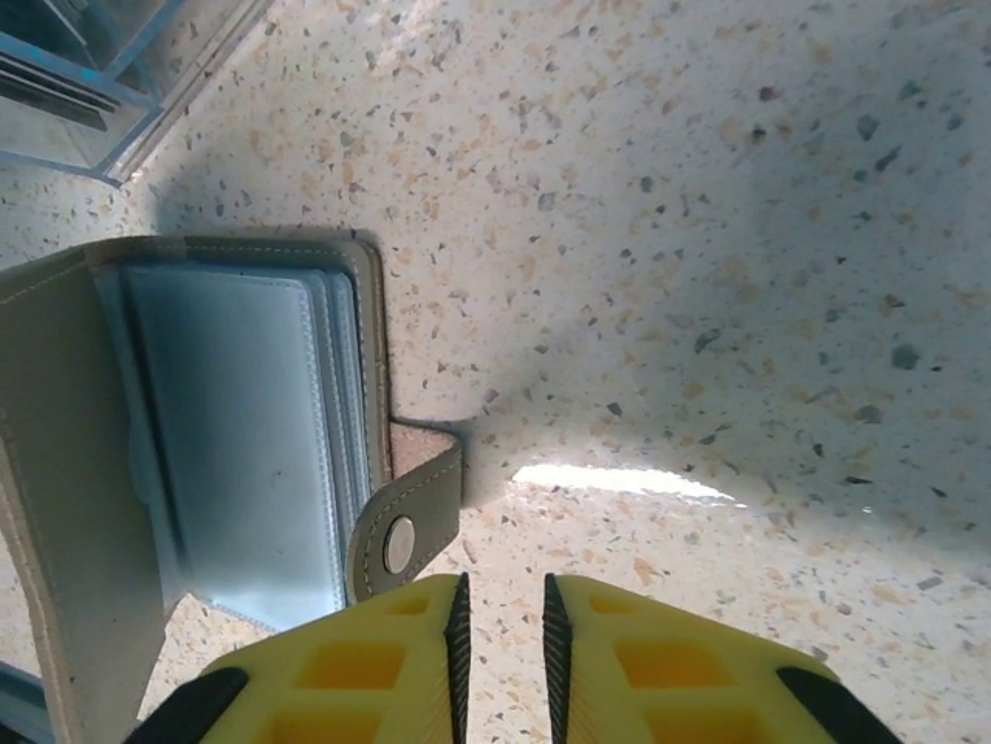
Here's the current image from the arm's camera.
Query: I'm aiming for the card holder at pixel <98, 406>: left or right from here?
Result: Left.
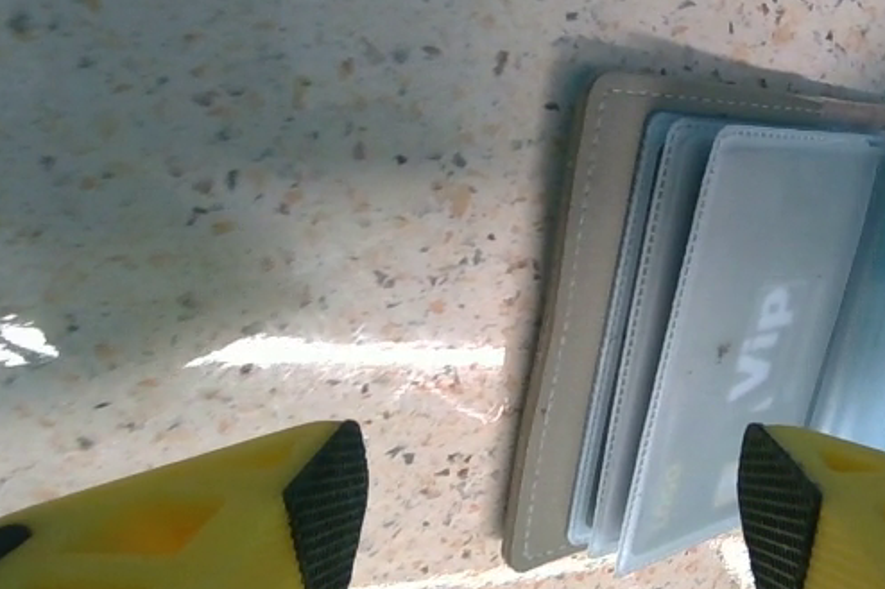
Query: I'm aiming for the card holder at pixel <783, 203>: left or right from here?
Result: Right.
